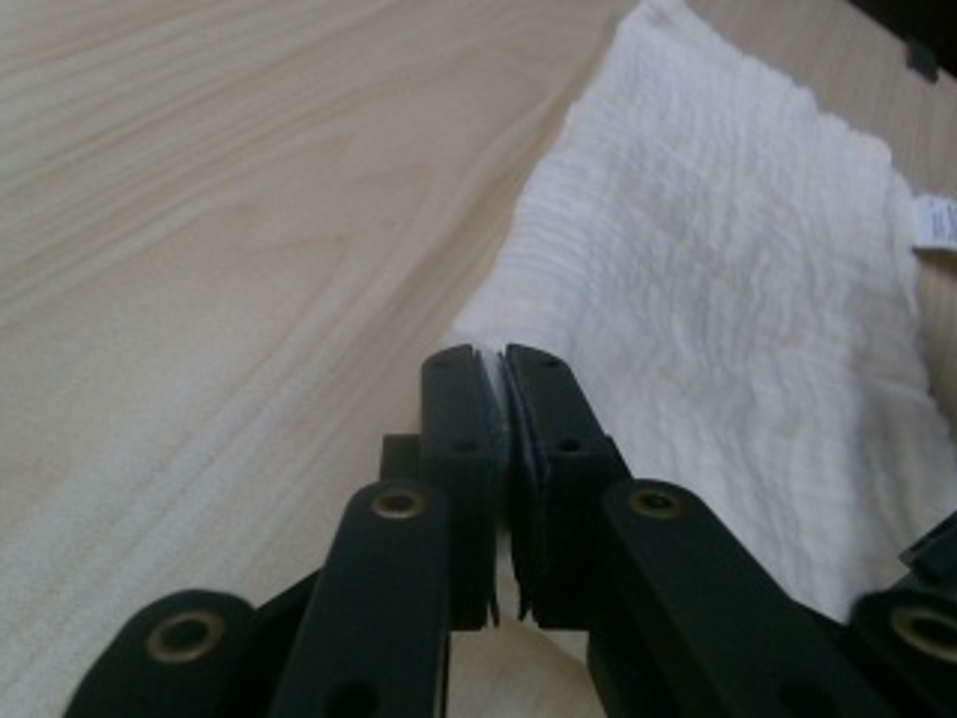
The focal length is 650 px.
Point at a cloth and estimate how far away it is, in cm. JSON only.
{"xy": [707, 264], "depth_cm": 20.4}
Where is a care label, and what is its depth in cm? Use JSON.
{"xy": [952, 231], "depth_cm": 28.1}
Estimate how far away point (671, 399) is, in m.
0.167
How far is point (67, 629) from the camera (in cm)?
10.0
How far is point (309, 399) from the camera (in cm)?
13.4
